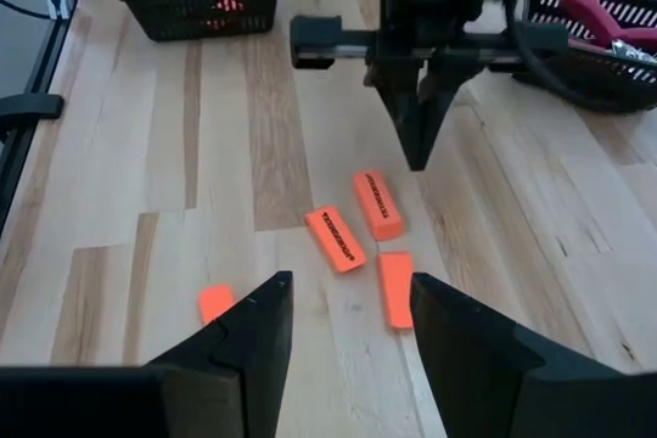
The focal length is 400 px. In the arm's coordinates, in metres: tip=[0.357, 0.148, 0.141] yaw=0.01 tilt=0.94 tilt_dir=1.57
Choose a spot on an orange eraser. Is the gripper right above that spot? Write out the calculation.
Orange eraser: at (332, 232)
Spot straight below the gripper: (332, 393)
Error right in the image ≈ 0.002 m
Error up in the image ≈ 0.105 m
Image right, in the arm's axes = (cos(yaw), sin(yaw)) = (cos(0.01), sin(0.01)) = (1.000, 0.010)
Image up, in the arm's axes = (-sin(yaw), cos(yaw)) = (-0.010, 1.000)
Move = error right × image right + error up × image up = 0.002 × (1.000, 0.010) + 0.105 × (-0.010, 1.000) = (0.001, 0.105) m
Goal = tip + move = (0.357, 0.148) + (0.001, 0.105) = (0.358, 0.253) m
Distance to move = √(0.001² + 0.105²) = 0.105 m
Lined up (within 0.02 m)? 0.105 ≥ 0.02, so no
